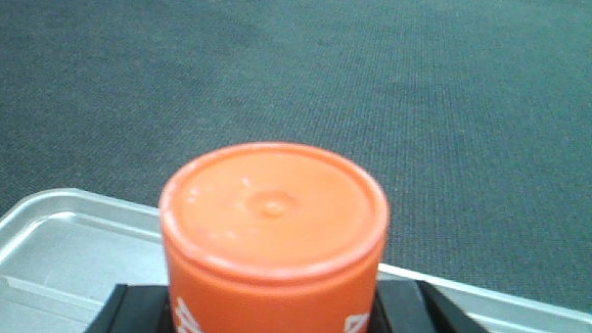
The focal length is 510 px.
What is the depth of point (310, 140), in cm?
28.0
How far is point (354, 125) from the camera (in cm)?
30.0
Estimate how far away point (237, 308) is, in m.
0.082
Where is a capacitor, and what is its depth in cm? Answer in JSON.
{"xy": [271, 259], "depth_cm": 8.2}
